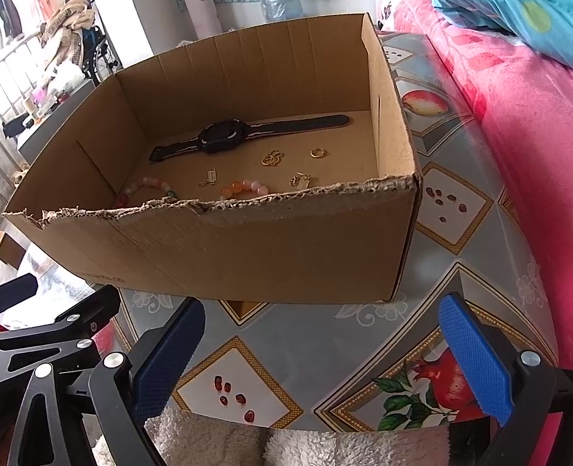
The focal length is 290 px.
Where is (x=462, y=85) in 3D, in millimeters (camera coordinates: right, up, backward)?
(236, 200, -308)

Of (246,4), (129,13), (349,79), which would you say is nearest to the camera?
(349,79)

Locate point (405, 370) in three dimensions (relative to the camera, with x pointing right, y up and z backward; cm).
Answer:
(6.9, -8.4, -15.1)

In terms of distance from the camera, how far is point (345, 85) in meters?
0.273

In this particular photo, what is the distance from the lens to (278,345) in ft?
0.591

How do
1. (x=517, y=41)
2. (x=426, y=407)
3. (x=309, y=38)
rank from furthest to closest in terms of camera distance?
1. (x=517, y=41)
2. (x=309, y=38)
3. (x=426, y=407)

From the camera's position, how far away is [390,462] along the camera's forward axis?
0.436 ft

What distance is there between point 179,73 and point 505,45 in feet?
1.538

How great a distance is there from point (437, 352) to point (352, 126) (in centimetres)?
22.8

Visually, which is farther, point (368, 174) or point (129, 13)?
point (129, 13)

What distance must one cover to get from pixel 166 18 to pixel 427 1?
6.113 ft

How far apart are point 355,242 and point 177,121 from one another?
0.310 metres

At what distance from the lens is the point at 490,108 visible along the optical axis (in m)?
0.255

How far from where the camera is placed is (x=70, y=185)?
0.239 metres

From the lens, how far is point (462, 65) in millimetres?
311

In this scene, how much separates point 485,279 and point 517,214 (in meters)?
0.091

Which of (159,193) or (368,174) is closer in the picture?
(368,174)

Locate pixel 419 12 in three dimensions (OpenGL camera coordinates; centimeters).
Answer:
(27.2, 47.4, -44.7)

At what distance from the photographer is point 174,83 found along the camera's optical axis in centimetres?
29.2

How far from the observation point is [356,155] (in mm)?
258

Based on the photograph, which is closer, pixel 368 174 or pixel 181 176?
pixel 368 174

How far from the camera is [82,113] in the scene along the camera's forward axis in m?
0.244

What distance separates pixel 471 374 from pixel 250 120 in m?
0.326
